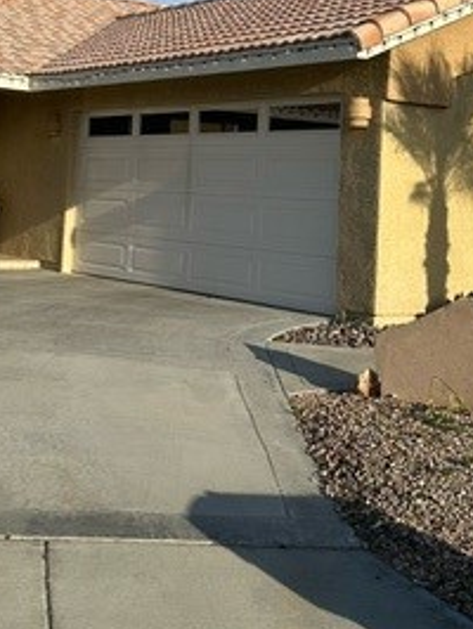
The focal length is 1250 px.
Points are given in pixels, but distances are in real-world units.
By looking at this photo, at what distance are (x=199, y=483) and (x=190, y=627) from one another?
172cm

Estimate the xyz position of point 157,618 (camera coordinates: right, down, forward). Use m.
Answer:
(-0.31, 1.14, 4.94)

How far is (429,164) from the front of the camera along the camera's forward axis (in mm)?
12226

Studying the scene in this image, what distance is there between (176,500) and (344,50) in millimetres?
5858

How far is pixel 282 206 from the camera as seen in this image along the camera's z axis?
1292 centimetres

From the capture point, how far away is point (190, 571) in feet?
17.9

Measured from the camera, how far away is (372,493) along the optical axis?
6.60m

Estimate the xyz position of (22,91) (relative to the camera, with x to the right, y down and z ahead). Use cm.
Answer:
(-275, -286, 1582)

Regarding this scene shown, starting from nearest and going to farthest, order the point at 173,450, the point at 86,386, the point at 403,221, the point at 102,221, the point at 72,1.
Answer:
the point at 173,450
the point at 86,386
the point at 403,221
the point at 102,221
the point at 72,1

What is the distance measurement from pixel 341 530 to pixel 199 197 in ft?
27.0

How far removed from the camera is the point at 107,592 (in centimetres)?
514

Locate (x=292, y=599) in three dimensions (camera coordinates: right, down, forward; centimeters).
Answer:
(21, 113, 527)

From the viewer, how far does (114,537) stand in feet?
18.8

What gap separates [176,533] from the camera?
586 centimetres

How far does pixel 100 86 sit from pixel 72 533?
9.93m

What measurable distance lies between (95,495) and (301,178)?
22.7ft

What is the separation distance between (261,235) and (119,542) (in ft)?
25.4

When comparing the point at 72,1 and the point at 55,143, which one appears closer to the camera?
the point at 55,143

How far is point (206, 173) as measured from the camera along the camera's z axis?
13.8 m

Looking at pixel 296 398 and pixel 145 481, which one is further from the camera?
pixel 296 398

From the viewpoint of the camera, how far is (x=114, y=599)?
200 inches

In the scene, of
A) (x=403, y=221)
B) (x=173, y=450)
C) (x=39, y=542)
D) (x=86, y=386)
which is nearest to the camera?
(x=39, y=542)

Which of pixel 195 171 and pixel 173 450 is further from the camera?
pixel 195 171
